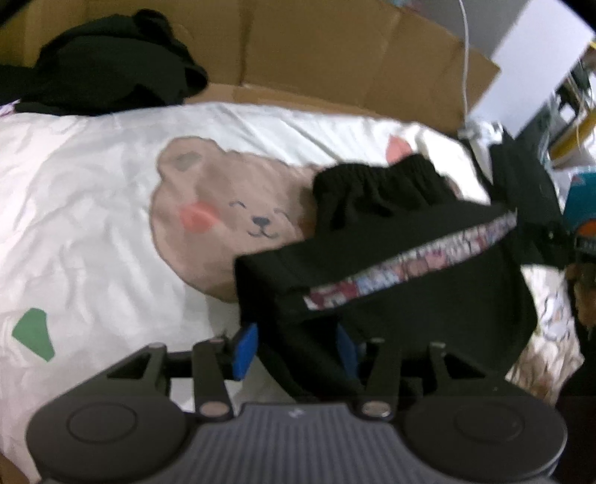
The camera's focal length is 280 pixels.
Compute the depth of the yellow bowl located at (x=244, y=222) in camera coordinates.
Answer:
I can't answer that: there isn't a yellow bowl in the photo.
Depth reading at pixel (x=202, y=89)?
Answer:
About 34.7 centimeters.
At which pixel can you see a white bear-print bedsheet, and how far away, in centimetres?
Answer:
(x=93, y=208), 20.4 centimeters
